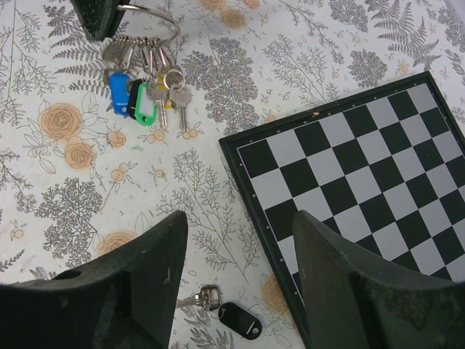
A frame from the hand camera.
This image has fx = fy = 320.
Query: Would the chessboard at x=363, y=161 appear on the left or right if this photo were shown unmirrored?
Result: right
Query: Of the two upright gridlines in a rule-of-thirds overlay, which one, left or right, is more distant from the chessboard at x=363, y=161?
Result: left
